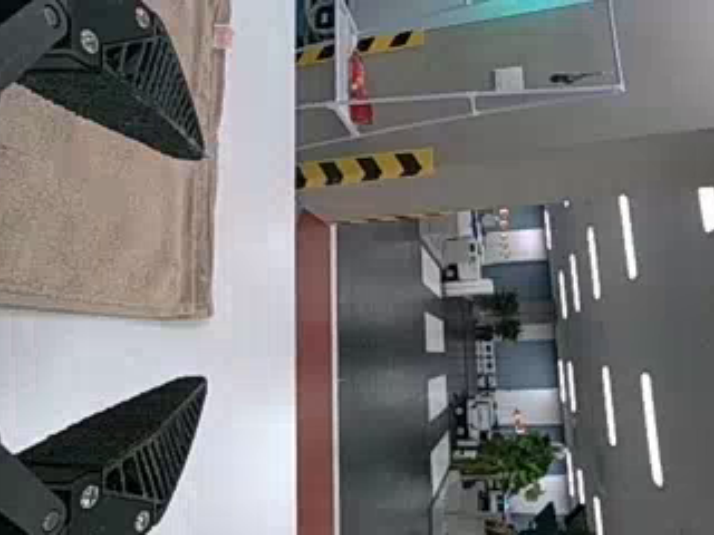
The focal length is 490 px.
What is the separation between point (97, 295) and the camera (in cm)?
31.9

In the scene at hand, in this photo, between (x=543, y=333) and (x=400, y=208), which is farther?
(x=543, y=333)

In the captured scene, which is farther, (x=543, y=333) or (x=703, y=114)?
(x=543, y=333)

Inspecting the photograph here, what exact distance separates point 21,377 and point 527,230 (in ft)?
45.11

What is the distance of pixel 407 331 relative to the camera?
5.44 meters

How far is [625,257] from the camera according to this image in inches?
242.14

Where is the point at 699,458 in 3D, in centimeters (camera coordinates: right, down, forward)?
(308.0, 171.8, 411.9)

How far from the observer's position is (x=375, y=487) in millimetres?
3826

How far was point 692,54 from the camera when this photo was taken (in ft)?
6.25

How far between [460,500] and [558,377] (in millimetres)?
6488

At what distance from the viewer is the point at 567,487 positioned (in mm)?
12408

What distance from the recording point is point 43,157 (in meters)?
0.29

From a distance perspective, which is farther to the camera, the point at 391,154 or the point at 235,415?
the point at 391,154

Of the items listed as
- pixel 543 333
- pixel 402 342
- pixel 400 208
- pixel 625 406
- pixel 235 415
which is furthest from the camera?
pixel 543 333

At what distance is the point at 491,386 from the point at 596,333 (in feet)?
17.87

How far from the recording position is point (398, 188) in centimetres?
245.6

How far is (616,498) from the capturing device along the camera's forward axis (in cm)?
748.3

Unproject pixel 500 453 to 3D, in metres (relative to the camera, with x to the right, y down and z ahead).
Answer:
(2.575, 3.325, 8.471)

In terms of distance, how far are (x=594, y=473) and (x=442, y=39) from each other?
31.380ft

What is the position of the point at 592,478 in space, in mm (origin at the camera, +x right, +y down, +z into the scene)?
(4820, 4319, 9553)

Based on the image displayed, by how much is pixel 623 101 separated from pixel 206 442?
2152 mm

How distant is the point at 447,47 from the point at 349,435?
247.0 centimetres

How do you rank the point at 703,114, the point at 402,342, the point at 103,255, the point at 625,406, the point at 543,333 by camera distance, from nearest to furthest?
the point at 103,255, the point at 703,114, the point at 402,342, the point at 625,406, the point at 543,333
